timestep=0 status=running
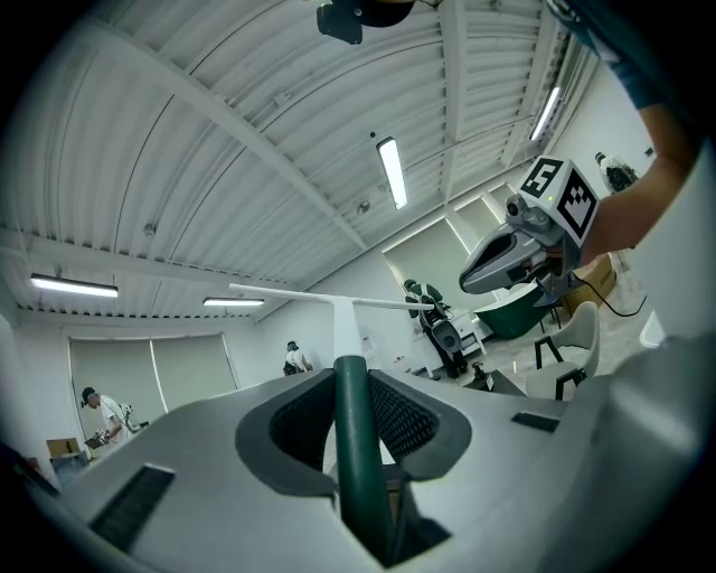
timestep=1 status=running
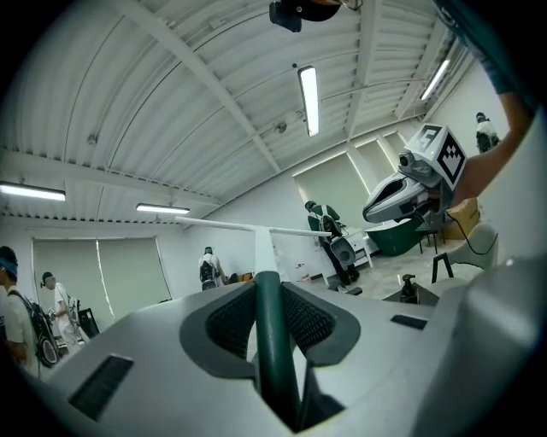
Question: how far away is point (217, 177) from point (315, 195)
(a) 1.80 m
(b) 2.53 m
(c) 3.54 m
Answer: b

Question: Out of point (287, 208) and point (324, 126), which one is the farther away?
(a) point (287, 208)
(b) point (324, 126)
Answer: a

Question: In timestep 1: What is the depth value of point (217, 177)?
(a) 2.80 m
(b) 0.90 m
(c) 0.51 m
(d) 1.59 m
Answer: a

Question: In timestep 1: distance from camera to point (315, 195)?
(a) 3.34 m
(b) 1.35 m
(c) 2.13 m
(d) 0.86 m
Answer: a

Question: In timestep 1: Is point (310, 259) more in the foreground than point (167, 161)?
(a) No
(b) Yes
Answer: a

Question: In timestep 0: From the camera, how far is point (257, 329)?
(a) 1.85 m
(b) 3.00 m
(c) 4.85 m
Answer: c

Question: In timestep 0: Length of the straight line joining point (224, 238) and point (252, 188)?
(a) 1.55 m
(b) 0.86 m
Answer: b

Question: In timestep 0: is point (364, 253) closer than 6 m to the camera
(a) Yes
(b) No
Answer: a

